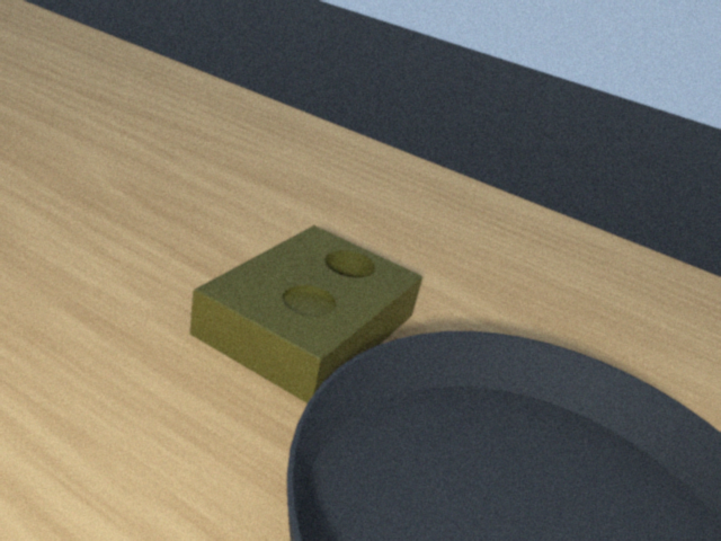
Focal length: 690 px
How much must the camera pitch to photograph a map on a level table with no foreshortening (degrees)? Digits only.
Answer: 60
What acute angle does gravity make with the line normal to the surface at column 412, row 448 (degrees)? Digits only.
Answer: 0
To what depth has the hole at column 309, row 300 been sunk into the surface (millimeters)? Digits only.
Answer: 3
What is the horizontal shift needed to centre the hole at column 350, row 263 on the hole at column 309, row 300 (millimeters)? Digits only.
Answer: 35
